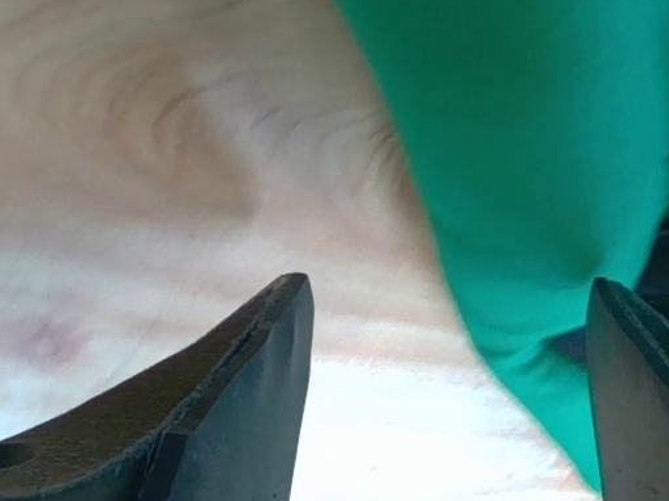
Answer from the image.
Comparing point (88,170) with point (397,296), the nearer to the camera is point (88,170).
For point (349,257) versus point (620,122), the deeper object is point (349,257).
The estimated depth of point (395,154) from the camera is 7 in.
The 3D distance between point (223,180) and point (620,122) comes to 3 in.
